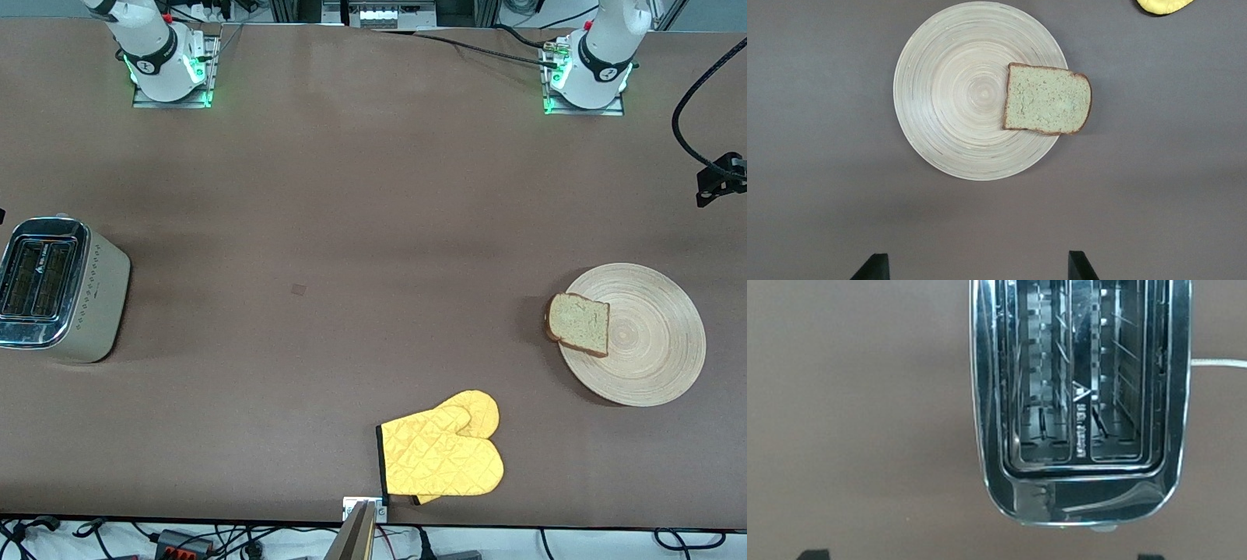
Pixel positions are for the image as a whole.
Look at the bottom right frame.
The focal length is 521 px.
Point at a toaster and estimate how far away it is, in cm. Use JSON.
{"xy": [1081, 377], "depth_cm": 36.9}
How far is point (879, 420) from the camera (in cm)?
56.3
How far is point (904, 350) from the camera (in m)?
0.548
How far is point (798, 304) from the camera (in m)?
0.538
